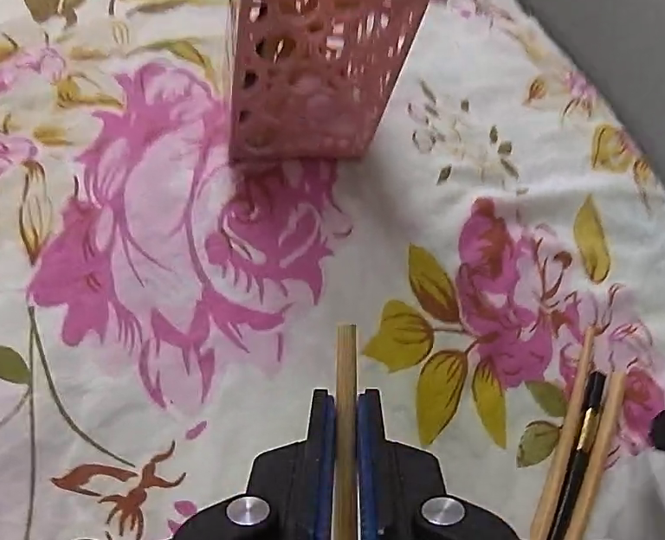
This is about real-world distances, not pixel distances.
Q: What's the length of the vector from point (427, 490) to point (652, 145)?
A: 79.0 centimetres.
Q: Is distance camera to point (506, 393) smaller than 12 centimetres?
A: No.
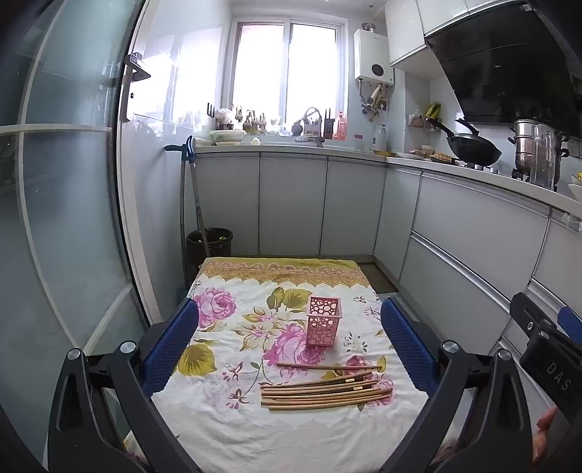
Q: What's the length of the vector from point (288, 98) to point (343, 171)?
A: 99.2 centimetres.
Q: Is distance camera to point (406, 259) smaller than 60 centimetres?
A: No.
